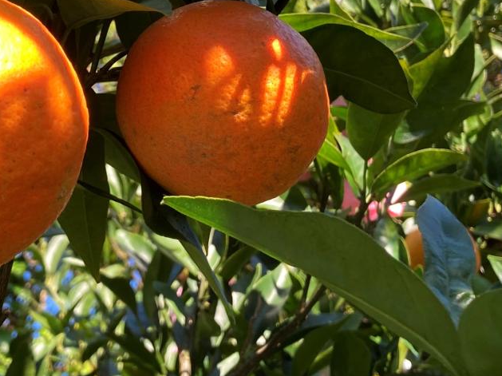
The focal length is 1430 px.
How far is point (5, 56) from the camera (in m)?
0.38
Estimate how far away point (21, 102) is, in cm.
38.0
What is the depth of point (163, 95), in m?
0.42
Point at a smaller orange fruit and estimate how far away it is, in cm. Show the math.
Pixel: (223, 103)
Endpoints: (123, 69), (326, 135)
Apparent size = √((326 − 123)² + (135 − 69)²) = 213 px
Physical size ≈ 6.3 cm
Depth = focal length × physical size / apparent size = 1430 × 6.3 / 213 = 42.3 cm
